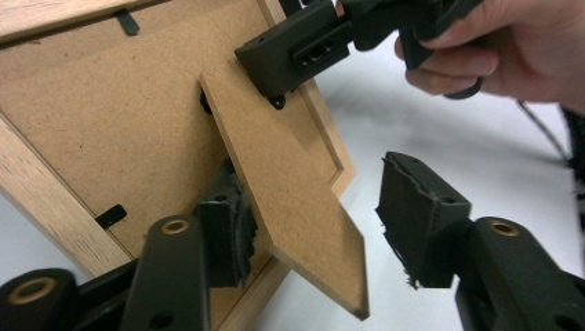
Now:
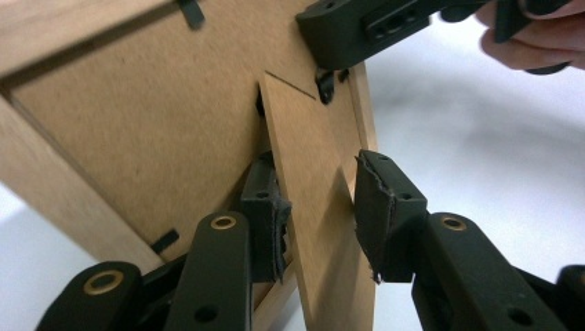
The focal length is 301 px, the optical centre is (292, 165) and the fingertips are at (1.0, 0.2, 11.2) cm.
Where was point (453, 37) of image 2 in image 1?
[386, 59]
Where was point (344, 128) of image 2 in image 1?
[305, 134]
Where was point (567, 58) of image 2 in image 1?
[472, 83]
